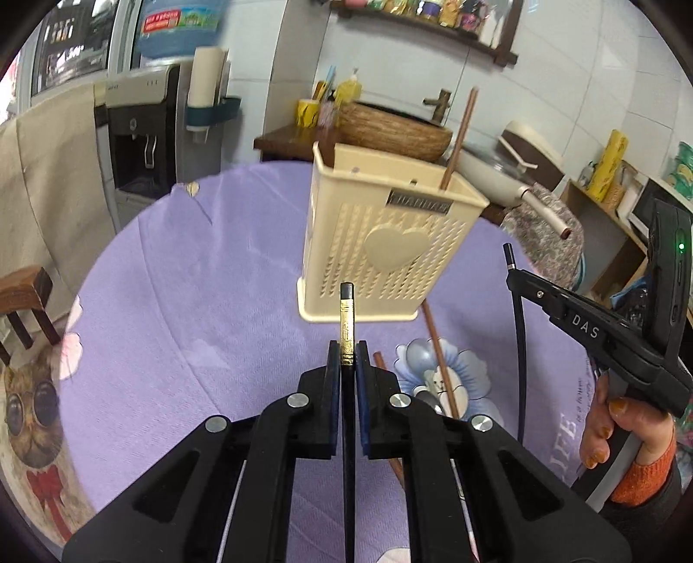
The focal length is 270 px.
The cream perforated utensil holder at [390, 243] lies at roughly 8 in from the camera.
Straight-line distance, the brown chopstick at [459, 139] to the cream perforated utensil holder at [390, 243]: 6 in.
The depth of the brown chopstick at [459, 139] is 9 in.
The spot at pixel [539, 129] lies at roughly 32 in from the camera.
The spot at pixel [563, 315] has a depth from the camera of 4 in.
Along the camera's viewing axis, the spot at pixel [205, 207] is 14 in out.
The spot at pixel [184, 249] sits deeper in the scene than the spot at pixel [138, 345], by 4 in.
